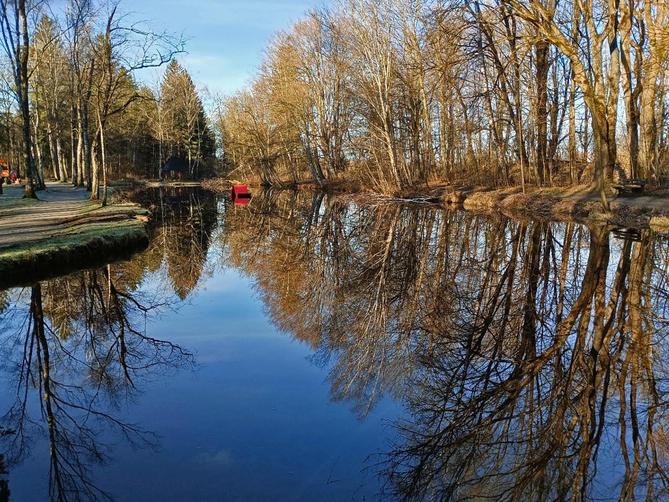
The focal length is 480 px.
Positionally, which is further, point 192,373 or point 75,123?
point 75,123

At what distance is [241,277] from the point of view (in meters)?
11.0

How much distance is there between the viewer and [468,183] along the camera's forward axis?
2884 centimetres

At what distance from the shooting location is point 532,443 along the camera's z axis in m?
4.04

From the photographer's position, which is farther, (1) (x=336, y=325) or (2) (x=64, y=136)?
(2) (x=64, y=136)

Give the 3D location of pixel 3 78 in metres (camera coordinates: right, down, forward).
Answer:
(-25.44, -13.24, 36.94)

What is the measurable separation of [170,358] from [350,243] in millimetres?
8628

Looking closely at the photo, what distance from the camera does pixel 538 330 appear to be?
21.5 ft

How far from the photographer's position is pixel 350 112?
3456 centimetres

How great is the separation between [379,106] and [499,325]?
20283mm

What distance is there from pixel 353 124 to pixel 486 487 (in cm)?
3370

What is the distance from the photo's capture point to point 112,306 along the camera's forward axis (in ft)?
26.5

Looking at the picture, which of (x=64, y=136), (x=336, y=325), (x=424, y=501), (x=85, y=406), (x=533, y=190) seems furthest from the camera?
(x=64, y=136)

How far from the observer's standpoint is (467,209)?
22312 millimetres

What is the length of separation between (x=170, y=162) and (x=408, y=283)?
52064 millimetres

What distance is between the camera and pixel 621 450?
402 cm

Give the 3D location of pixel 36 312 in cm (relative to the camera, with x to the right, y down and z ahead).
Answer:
(-459, 94, 739)

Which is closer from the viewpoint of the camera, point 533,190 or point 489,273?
point 489,273

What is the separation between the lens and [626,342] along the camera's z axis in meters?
6.04

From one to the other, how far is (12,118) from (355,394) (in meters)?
45.5

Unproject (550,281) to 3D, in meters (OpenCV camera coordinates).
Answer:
(4.05, 0.57, 9.00)

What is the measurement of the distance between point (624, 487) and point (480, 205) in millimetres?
19679

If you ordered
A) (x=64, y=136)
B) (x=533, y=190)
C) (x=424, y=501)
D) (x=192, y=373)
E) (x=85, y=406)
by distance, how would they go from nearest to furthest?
(x=424, y=501)
(x=85, y=406)
(x=192, y=373)
(x=533, y=190)
(x=64, y=136)
